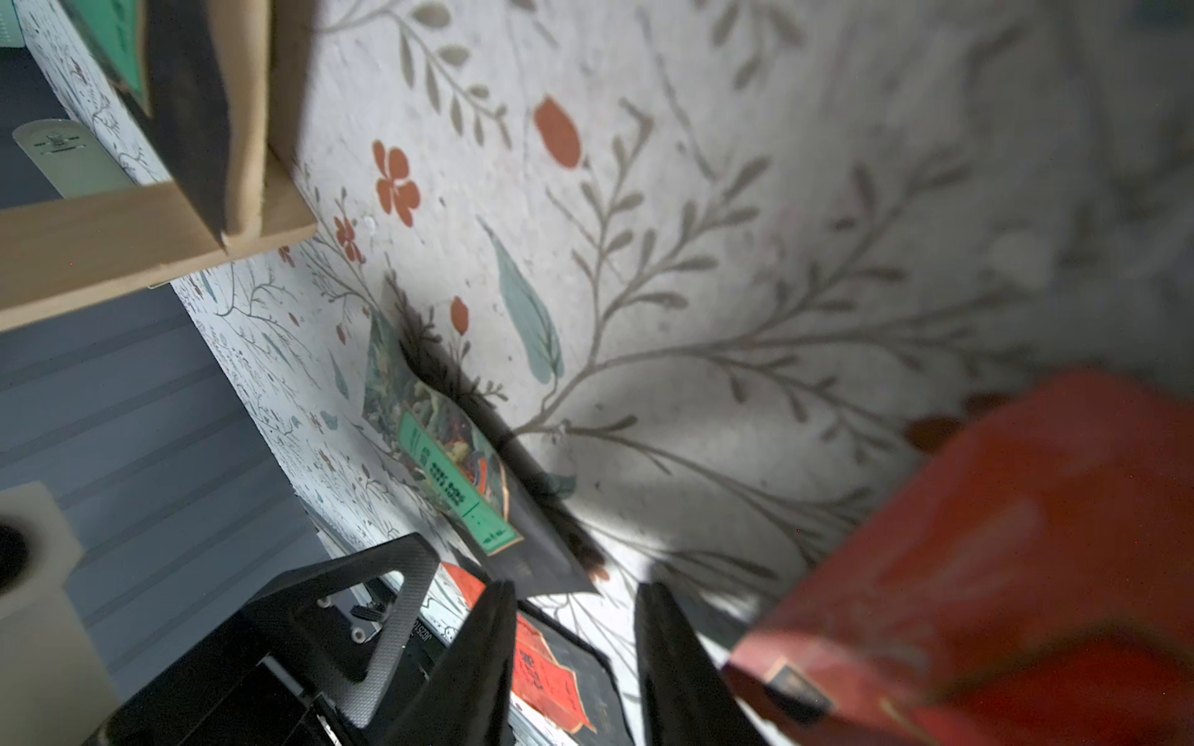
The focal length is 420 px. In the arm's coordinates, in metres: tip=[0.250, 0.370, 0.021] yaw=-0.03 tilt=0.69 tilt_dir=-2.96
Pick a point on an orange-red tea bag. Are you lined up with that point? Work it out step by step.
Orange-red tea bag: pixel (1002, 548)
Where the gripper would land if lowered vertically: (612, 563)
Gap right in the picture ≈ 0.049 m
Gap up in the picture ≈ 0.056 m
Picture right, in the arm's axes = (cos(yaw), sin(yaw)) = (cos(-0.03), sin(-0.03)) = (1.000, -0.030)
Picture up, in the arm's axes = (-sin(yaw), cos(yaw)) = (0.030, 1.000)
Move = gap right * picture right + gap up * picture up = 0.049 * (1.000, -0.030) + 0.056 * (0.030, 1.000) = (0.051, 0.055) m
Goal = tip + move = (0.250, 0.370) + (0.051, 0.055) = (0.301, 0.425) m
Distance to move = sqrt(0.051^2 + 0.055^2) = 0.075 m
Lined up (within 0.02 m)? 0.075 >= 0.02, so no
